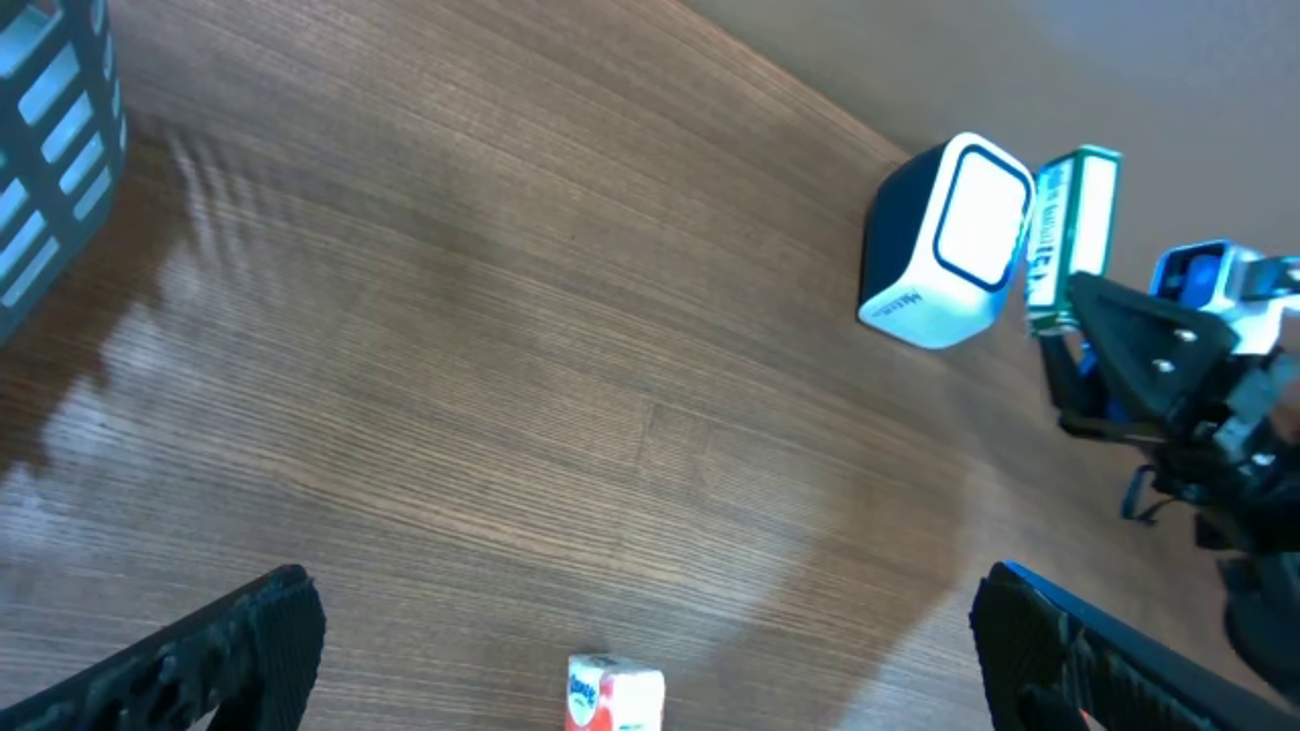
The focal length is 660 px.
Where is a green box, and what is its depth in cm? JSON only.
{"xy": [1077, 206], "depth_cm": 35.0}
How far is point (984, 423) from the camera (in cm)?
50.5
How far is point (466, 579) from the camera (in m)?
0.31
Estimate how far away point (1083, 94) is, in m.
0.46
